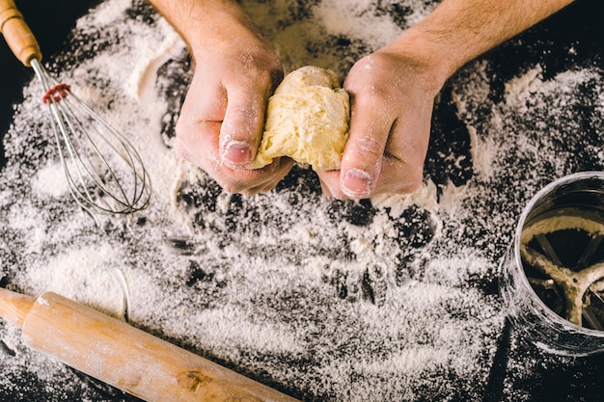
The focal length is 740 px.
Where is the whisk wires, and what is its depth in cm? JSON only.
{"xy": [93, 154], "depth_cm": 62.5}
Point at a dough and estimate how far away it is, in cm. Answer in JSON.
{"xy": [306, 120], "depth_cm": 48.4}
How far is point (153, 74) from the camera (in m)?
0.631
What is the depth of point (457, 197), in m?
0.595
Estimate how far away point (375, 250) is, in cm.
59.3
